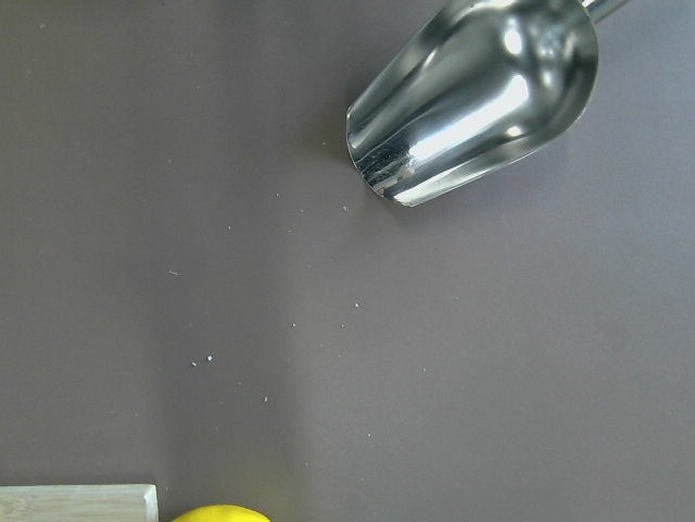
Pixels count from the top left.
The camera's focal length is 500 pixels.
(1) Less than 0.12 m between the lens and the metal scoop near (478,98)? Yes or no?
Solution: no
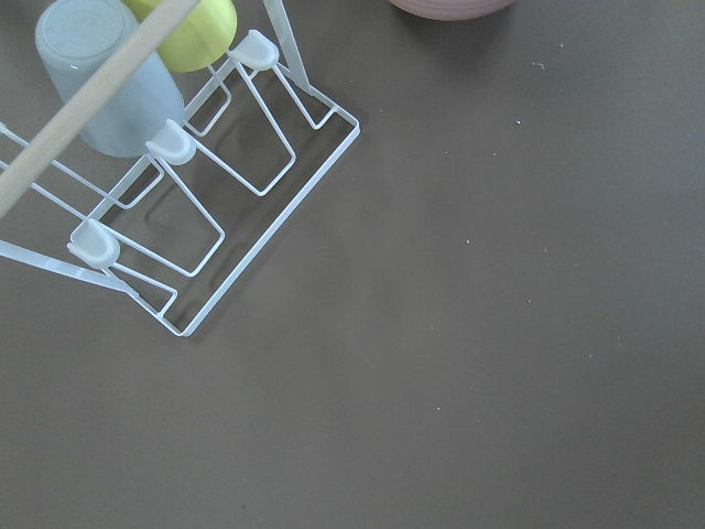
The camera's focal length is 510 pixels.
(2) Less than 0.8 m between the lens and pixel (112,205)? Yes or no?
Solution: yes
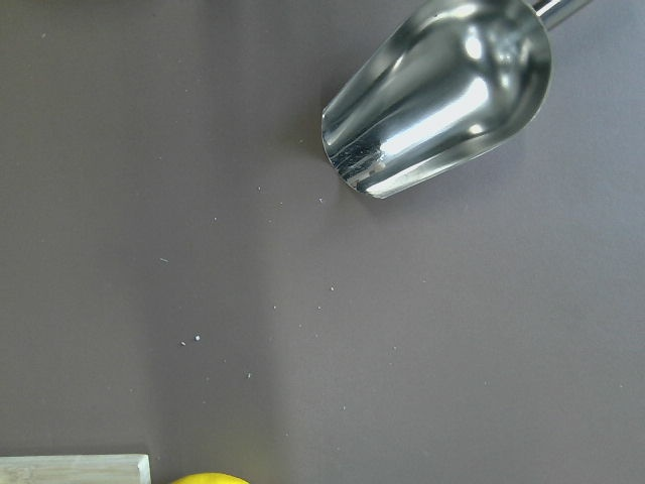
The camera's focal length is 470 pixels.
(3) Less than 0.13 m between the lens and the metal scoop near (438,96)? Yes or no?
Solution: no
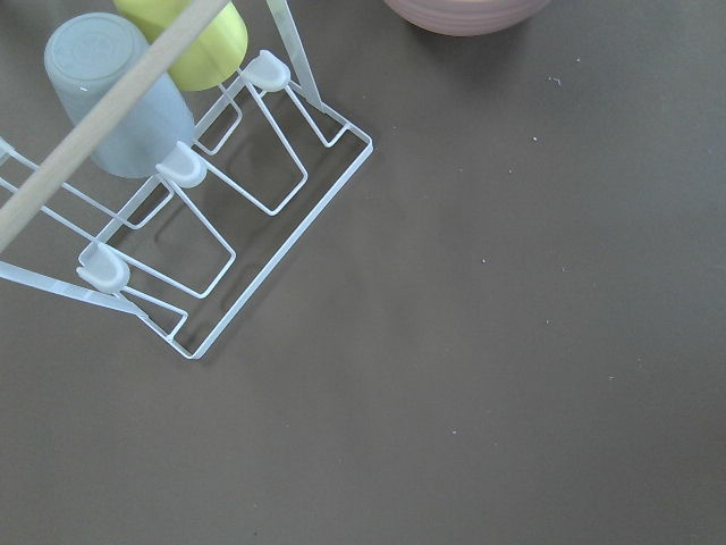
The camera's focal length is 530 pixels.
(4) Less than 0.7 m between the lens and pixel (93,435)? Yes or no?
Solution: yes
